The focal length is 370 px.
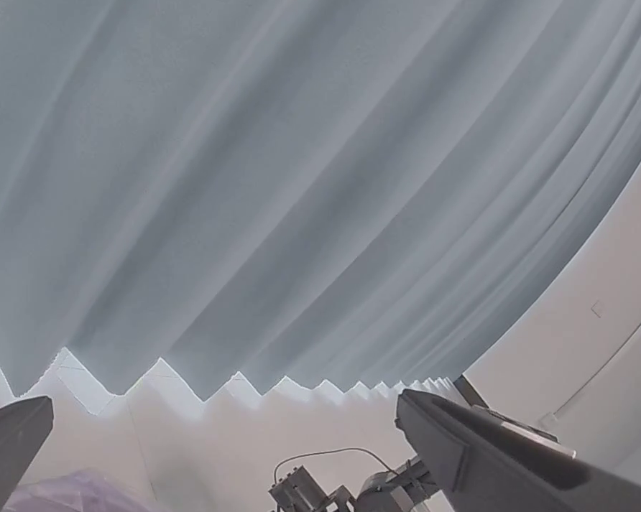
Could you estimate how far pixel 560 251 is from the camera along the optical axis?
1646 millimetres

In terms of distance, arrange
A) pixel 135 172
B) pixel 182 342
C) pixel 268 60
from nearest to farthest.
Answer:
pixel 135 172 → pixel 268 60 → pixel 182 342

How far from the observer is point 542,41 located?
0.627m

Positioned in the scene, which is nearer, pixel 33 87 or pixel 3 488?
pixel 3 488

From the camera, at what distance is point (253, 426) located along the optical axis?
811 mm

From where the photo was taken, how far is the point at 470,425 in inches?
3.16

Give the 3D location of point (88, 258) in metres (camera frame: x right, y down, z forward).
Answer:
(-0.234, 0.006, 0.331)

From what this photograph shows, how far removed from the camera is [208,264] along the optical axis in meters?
0.474

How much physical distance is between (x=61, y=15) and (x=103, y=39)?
60 mm

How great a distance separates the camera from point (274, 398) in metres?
0.947

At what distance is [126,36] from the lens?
278mm

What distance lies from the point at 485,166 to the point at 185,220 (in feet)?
1.922

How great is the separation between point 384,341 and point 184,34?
1.007m

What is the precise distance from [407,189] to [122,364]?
1.727 feet

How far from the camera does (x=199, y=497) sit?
1.858ft

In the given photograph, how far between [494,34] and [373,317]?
668mm

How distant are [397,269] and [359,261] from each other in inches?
3.16

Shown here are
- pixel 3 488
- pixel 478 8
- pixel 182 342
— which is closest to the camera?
pixel 3 488

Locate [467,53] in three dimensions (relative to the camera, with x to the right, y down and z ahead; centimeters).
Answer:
(24.1, -30.0, 52.6)

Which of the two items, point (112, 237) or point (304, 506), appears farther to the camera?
point (304, 506)

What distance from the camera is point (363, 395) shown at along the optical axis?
132.9 cm

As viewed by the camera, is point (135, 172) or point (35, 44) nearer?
point (35, 44)

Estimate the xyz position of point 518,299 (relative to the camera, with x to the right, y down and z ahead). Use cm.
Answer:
(94.8, 21.3, 175.1)
